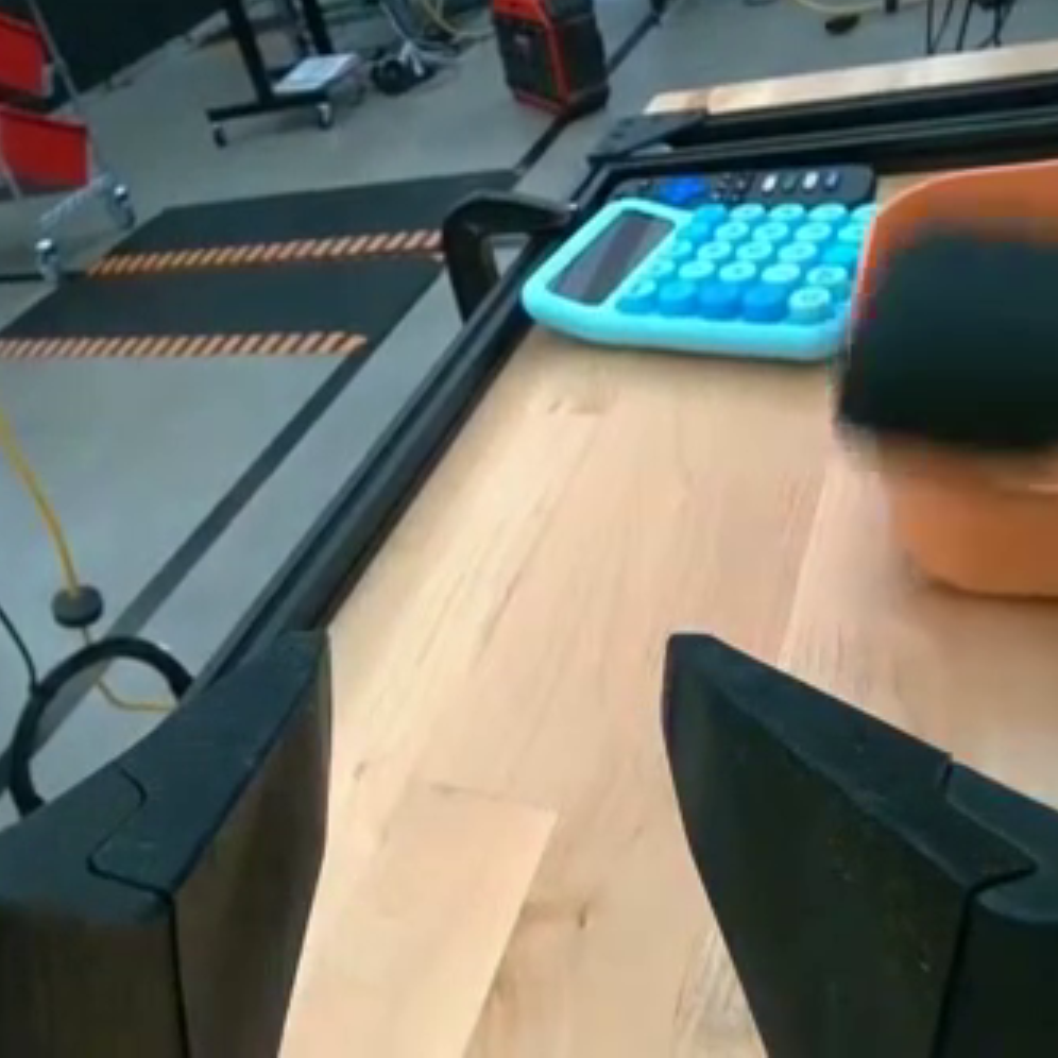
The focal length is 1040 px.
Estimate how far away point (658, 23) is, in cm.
362.6
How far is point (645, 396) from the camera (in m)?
0.449
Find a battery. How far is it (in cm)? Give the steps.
Pixel: (549, 36)
Edge pixels: (502, 54), (599, 34)
Size in the image = sqrt((599 - 502)^2 + (54 - 34)^2) = 99 px
True size ≈ 32.2 cm
Distance from the camera = focal length * true size / size in the image = 1040 * 32.2 / 99 = 338.3 cm
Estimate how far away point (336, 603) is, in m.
0.393
